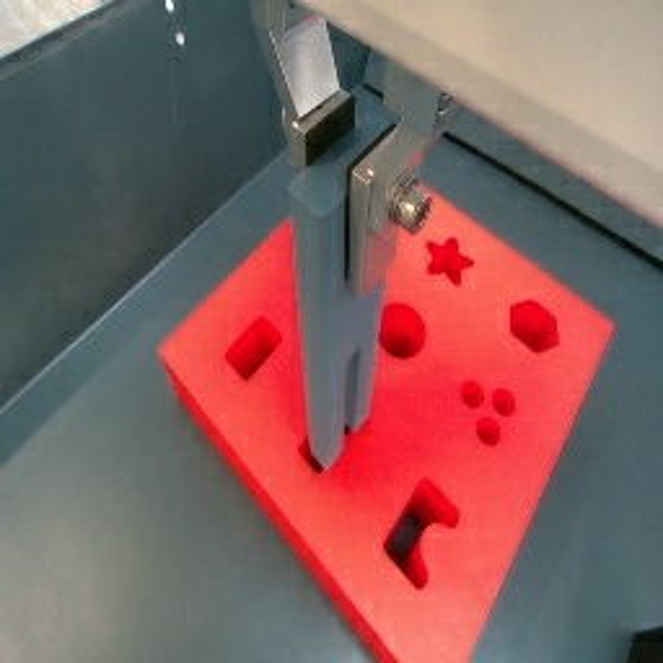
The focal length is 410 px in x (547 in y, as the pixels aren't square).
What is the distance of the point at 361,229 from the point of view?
0.128 meters

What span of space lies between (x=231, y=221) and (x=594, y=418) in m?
0.338

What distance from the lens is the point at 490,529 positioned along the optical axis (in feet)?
0.729

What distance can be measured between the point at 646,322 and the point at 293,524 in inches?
13.07

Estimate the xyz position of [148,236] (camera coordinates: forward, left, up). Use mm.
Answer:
(359, 156, 63)

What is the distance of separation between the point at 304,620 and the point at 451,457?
0.117 meters

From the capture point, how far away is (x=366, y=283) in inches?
5.65

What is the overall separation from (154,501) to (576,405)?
0.931 ft

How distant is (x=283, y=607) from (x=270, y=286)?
0.161 metres

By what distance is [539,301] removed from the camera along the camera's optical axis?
0.293m

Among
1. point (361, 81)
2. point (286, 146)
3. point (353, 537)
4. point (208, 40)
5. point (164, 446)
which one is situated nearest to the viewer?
point (353, 537)

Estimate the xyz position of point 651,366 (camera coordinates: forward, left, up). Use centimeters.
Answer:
(32.8, -26.8, -2.2)

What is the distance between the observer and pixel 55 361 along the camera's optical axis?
1.069 ft

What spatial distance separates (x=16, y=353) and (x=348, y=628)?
0.933 ft

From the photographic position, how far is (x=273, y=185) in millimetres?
422

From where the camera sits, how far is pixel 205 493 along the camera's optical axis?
280mm

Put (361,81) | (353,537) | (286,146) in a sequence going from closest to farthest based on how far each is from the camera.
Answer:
(353,537) → (286,146) → (361,81)

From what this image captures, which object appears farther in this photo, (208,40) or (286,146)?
(286,146)

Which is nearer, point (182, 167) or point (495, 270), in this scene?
point (495, 270)

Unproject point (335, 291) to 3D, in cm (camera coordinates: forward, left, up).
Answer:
(14.5, -0.4, 1.1)

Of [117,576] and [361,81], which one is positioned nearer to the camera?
[117,576]

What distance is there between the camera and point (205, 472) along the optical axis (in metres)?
0.286

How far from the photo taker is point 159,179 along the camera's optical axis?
35.1 centimetres
